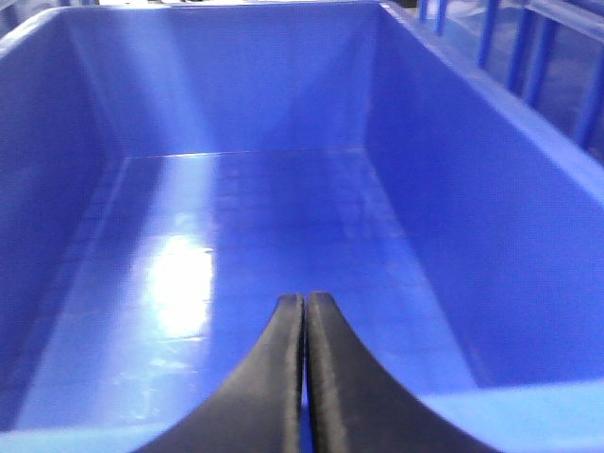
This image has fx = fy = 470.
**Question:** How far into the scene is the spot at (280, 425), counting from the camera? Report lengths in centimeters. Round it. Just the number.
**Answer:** 6

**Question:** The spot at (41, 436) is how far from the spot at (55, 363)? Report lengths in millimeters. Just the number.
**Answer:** 239

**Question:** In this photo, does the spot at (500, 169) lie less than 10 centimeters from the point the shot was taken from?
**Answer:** no

